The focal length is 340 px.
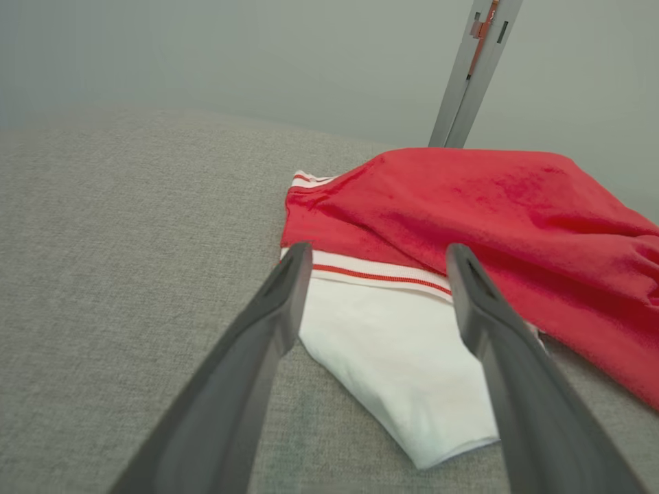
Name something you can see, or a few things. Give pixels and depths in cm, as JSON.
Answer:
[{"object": "grey post", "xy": [477, 77], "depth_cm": 57.9}]

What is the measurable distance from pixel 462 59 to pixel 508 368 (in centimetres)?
65.0

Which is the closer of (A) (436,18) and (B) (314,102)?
(A) (436,18)

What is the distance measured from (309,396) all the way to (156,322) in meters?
0.083

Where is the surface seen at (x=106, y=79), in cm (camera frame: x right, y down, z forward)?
(-42.1, -31.7, 65.5)

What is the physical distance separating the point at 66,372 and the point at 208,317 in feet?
0.197

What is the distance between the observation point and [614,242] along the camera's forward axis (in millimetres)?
176

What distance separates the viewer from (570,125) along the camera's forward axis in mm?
609

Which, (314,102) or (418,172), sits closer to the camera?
(418,172)

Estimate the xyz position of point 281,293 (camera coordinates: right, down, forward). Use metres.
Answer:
(-0.011, 0.011, 0.084)

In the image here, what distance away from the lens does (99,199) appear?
23.8 cm

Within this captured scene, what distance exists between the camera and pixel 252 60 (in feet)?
1.988

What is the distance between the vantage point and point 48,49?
628 millimetres

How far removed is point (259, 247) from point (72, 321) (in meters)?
0.097

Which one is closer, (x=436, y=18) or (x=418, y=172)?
(x=418, y=172)

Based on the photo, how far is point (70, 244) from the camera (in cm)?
20.5

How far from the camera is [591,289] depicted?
0.176m

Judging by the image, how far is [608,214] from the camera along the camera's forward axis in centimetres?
21.5
